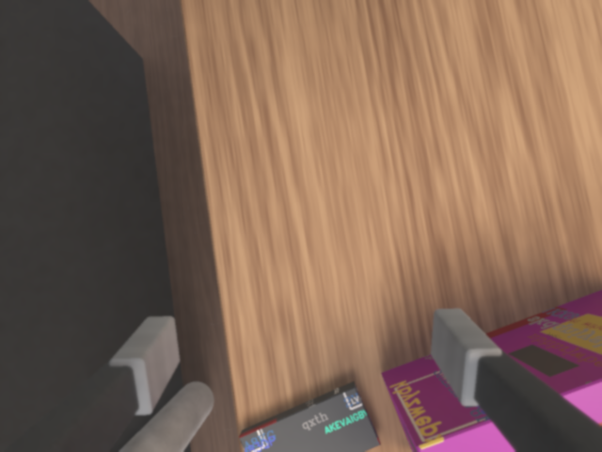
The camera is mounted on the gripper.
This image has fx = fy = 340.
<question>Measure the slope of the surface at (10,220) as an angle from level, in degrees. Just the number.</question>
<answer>90</answer>
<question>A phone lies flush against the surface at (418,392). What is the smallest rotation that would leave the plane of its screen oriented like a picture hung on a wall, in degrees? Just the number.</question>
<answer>0</answer>
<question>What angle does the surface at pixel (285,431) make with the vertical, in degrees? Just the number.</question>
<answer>90</answer>
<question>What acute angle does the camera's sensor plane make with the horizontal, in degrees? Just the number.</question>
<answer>5</answer>
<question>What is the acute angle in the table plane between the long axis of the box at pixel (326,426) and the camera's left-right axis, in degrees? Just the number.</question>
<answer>24</answer>
